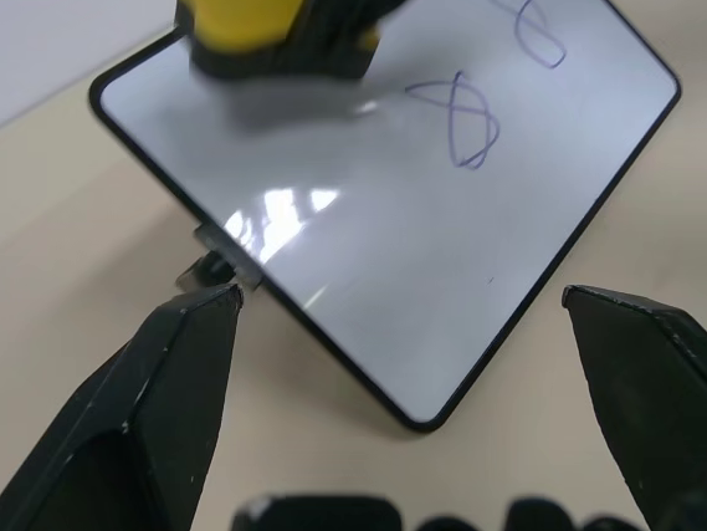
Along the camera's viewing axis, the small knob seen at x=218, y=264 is 18.1 cm out.
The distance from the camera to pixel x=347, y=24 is 15.0 cm.
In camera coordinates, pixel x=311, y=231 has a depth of 19.8 cm.
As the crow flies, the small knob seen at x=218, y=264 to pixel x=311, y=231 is 3.9 cm.
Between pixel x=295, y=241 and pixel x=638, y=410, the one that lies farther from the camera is pixel x=295, y=241.
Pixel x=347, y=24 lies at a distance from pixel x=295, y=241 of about 8.2 cm.
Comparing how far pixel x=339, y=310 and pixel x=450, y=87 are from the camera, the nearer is pixel x=339, y=310.
